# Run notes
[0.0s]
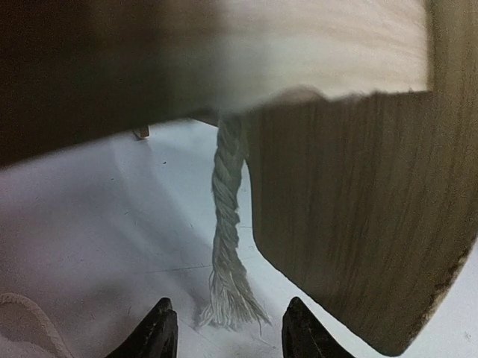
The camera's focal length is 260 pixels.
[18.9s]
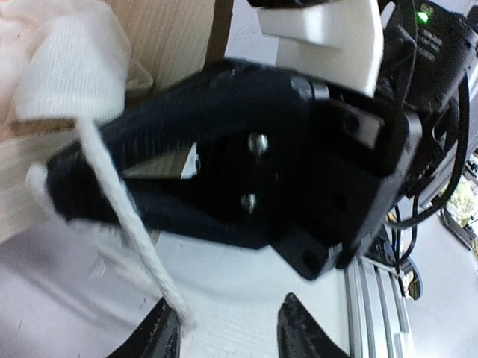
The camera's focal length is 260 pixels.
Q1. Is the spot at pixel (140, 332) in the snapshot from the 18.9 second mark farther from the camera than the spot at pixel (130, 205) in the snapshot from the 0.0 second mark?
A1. no

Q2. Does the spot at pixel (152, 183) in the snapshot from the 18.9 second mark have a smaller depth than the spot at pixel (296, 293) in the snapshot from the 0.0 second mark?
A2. yes

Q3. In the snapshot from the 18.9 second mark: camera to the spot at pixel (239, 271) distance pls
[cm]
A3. 21.0 centimeters

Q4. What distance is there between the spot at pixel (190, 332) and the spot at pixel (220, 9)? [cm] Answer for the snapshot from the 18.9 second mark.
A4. 19.2 centimeters

